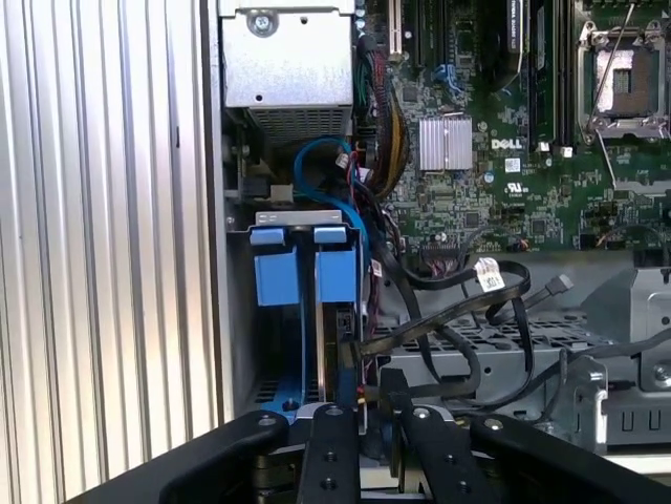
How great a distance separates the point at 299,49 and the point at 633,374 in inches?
11.60

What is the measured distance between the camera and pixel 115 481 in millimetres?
82

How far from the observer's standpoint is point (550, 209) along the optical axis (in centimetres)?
35.3

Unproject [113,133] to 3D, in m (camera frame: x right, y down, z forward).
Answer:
(-0.193, -0.107, 0.356)

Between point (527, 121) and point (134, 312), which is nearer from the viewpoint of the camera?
point (527, 121)

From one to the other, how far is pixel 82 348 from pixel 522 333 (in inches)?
14.44

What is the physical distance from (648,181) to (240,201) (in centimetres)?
34.8

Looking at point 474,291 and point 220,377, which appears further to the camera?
point 474,291

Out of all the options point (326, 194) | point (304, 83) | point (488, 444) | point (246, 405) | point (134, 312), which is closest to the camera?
point (488, 444)

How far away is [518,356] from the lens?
0.278 metres

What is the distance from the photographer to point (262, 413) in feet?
0.372

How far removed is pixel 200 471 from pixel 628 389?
0.300 meters

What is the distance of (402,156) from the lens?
0.892 feet

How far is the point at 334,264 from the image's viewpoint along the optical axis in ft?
0.703

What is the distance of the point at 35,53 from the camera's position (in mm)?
349

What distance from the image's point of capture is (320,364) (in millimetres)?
226

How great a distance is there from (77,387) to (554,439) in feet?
1.322

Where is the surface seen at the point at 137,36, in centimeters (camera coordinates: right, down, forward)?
(-17.1, -19.0, 35.4)

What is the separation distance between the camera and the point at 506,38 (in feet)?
0.908

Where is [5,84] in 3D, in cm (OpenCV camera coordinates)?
(-28.2, -14.7, 35.0)

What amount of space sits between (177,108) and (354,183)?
19.4cm

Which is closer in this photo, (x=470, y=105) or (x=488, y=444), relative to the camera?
(x=488, y=444)

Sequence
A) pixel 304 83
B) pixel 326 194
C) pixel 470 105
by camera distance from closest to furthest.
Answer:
pixel 304 83
pixel 326 194
pixel 470 105
